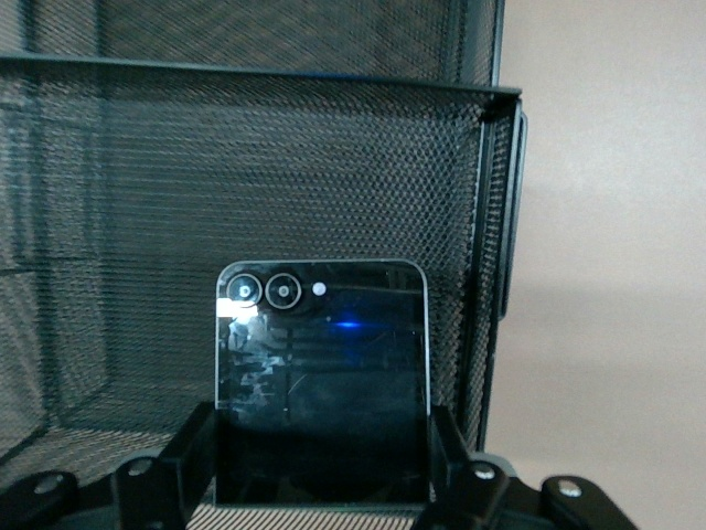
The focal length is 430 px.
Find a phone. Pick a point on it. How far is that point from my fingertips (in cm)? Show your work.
Where the fingertips would meet: at (327, 422), depth: about 16.4 cm
Phone: at (322, 341), depth: about 15.5 cm
Ahead = object depth - fingertip depth = 15.5 - 16.4 = -0.9 cm
Right of the fingertips: about -0.1 cm
Down from the fingertips: about -3.3 cm
Distance = sqrt(ahead^2 + right^2 + down^2) = sqrt((-0.9)^2 + (-0.1)^2 + (-3.3)^2) = 3.4 cm
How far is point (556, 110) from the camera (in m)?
0.302
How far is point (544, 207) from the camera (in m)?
0.312
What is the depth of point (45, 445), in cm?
24.4
